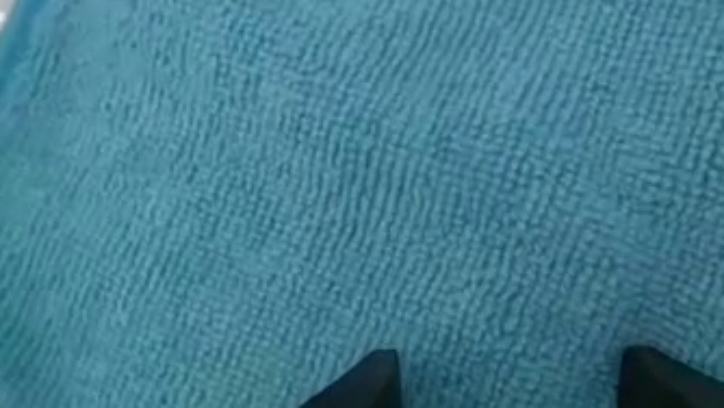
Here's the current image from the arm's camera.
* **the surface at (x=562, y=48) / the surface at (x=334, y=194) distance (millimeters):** 47
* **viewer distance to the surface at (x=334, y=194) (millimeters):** 128
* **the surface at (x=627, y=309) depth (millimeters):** 110
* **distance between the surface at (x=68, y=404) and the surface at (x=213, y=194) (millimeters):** 49
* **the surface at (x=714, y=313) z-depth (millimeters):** 105
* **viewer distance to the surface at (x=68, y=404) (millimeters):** 137
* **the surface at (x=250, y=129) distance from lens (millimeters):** 135
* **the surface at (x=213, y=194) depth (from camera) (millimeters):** 135
